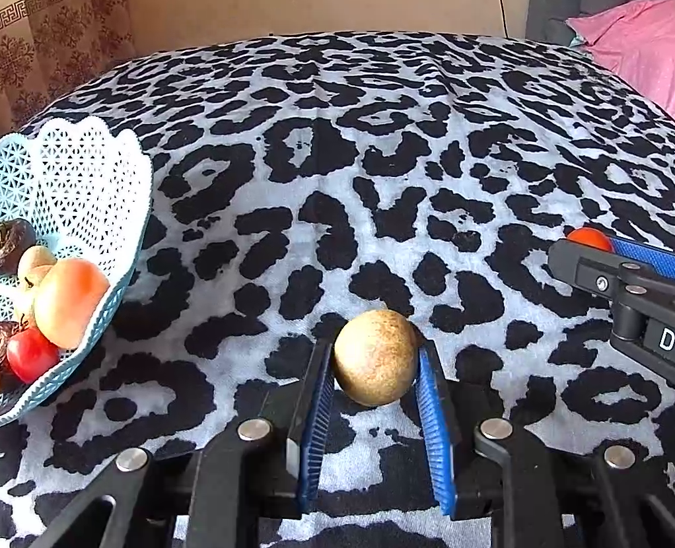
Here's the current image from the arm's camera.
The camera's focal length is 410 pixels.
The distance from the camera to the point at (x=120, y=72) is 415mm.
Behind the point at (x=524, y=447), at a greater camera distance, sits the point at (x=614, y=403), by 83mm.
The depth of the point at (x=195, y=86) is 370mm.
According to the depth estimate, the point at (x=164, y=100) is 356mm from the camera.
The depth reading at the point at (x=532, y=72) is 389mm.
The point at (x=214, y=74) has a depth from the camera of 388mm.
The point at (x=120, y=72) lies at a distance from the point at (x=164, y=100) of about 142mm.
